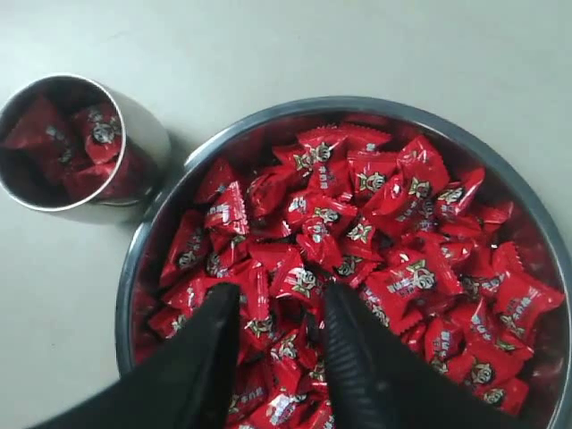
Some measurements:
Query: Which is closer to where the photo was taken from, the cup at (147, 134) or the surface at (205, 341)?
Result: the surface at (205, 341)
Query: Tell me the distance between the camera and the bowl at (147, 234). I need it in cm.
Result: 23.7cm
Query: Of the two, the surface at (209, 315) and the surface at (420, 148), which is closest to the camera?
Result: the surface at (209, 315)
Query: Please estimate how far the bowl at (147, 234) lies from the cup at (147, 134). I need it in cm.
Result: 5.3cm
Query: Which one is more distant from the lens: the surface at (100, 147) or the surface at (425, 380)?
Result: the surface at (100, 147)
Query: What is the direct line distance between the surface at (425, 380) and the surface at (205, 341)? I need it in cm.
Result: 4.0cm
